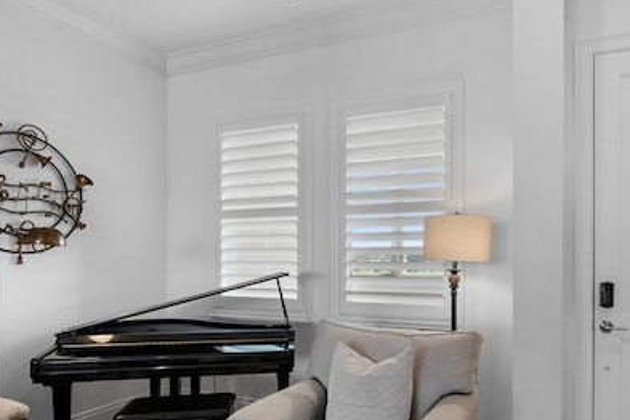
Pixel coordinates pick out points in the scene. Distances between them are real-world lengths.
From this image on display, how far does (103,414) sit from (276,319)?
140 cm

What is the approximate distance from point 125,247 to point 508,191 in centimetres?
278

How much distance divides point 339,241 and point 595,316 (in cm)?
169

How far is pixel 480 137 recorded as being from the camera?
3027 millimetres

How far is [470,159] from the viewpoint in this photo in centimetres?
305

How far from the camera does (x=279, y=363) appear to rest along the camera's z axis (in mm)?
2768

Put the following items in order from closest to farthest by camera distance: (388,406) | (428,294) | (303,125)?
(388,406) < (428,294) < (303,125)

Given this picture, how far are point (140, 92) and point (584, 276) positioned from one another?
3439 mm

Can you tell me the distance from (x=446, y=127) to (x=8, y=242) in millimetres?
2739

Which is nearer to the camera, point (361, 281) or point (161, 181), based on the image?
point (361, 281)

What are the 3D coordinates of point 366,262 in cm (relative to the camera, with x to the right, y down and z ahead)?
(35, 35, 334)

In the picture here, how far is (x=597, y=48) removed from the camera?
260cm

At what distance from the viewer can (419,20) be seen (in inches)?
129

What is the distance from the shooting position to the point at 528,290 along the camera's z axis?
2281 millimetres

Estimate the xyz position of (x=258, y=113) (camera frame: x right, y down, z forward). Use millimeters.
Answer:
(-394, -706, 3906)

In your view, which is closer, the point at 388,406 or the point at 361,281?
the point at 388,406

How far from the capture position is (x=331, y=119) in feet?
11.7

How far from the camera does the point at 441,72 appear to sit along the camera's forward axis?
319cm

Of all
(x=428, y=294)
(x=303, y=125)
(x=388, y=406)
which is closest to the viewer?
(x=388, y=406)

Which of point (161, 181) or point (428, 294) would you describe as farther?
point (161, 181)

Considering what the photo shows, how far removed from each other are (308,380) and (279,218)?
150 cm

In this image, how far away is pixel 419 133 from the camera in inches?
127

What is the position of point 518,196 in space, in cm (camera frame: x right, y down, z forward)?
(100, -7, 236)
